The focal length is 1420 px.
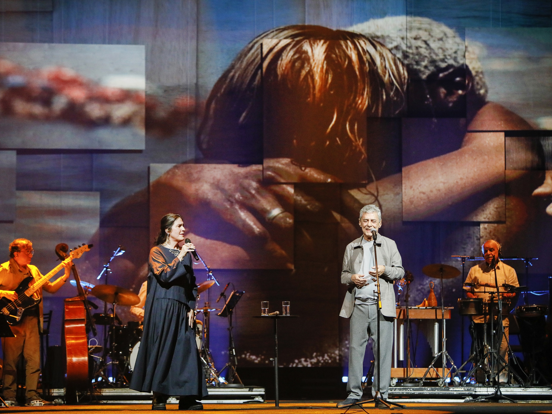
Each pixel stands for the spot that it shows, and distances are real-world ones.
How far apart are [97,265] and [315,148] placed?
2.97 meters

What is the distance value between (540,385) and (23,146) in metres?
6.79

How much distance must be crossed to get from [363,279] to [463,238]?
723 centimetres

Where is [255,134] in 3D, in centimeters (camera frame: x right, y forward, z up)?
(-25, 1725, 88)

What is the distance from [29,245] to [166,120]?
4.09 m

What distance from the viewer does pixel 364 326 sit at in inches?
416

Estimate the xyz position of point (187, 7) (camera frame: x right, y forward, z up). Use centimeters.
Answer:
(-108, 1744, 245)

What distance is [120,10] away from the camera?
17.4 meters

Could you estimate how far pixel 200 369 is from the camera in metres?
9.98

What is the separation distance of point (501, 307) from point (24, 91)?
6754mm

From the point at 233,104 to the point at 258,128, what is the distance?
0.43 meters

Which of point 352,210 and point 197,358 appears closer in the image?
point 197,358

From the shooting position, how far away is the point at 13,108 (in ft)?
55.7

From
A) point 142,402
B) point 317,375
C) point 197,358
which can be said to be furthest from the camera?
point 317,375

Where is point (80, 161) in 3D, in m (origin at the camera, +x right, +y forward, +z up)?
(-2.35, 17.12, 0.55)

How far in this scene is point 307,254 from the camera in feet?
56.1

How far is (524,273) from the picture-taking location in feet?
56.0

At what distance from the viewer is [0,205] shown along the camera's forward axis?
16837 mm

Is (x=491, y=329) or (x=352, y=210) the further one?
(x=352, y=210)

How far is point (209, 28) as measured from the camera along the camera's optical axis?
57.1 feet

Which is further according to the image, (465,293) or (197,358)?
(465,293)

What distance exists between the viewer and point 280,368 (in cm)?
1672

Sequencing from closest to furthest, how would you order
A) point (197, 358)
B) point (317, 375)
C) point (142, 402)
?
point (197, 358), point (142, 402), point (317, 375)
